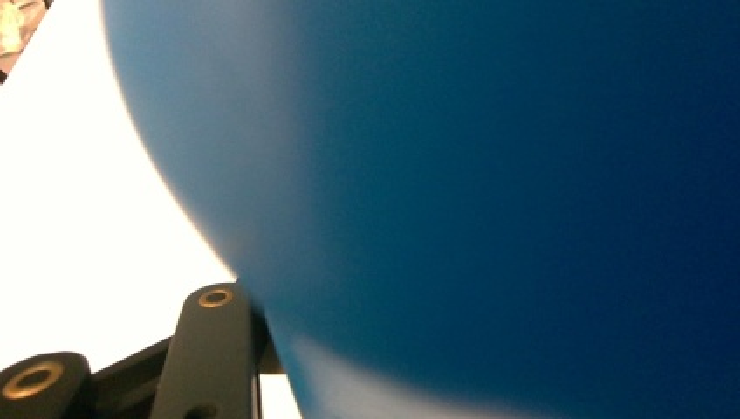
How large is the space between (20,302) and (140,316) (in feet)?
0.193

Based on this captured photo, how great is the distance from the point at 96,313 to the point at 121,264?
2.6cm

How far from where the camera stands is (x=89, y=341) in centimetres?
16.5

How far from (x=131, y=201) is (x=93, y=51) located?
0.661 ft

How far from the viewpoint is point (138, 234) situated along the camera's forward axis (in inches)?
7.98

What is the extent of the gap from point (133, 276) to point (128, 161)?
0.297 feet

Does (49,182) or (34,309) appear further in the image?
(49,182)

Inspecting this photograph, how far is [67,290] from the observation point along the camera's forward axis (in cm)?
18.1

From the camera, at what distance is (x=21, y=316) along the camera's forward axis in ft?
0.565

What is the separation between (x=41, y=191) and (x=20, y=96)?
0.117 meters

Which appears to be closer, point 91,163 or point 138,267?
point 138,267

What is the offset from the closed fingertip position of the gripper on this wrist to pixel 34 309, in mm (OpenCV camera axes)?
(-164, 40, 62)

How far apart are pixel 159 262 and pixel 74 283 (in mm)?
39

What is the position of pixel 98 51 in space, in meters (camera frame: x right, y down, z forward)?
(-0.236, -0.137, 0.328)

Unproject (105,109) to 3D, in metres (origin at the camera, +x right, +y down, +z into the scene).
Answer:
(-0.192, -0.073, 0.274)

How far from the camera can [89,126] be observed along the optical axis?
0.262 m

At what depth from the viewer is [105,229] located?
20.5 centimetres

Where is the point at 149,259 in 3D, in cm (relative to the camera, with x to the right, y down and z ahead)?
(-11.2, 2.6, 19.3)

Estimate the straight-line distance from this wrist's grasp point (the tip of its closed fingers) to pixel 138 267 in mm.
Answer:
148

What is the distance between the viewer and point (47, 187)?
0.736 feet

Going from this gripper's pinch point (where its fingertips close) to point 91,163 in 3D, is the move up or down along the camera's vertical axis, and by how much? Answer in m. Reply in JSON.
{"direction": "up", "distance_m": 0.035}

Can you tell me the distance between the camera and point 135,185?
22.6 centimetres

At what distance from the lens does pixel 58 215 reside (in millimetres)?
210

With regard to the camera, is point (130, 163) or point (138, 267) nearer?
point (138, 267)
